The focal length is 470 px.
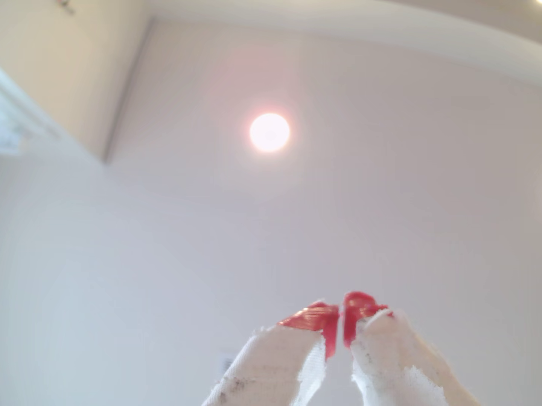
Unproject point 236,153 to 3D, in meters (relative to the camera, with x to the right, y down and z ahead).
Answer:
(-0.062, -0.089, 0.837)

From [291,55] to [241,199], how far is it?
0.296 meters

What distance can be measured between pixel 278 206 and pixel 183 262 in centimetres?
19.7

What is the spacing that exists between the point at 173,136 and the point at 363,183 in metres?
0.360

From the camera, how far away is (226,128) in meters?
0.845

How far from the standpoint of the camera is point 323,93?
0.848 metres

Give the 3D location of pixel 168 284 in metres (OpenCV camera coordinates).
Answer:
(-0.185, 0.146, 0.807)

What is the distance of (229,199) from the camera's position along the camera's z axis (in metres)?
0.825

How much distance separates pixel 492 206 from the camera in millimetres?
796

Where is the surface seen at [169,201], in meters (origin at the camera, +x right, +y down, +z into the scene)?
(-0.185, -0.004, 0.830)

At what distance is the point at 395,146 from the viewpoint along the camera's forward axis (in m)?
0.825

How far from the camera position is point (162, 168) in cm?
84.0

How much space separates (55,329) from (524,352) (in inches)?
36.79

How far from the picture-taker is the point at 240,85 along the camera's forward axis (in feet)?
2.813

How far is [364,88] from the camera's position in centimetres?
84.5

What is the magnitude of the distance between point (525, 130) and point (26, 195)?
41.13 inches

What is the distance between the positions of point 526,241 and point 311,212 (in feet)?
1.399

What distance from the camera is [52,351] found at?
80.1cm
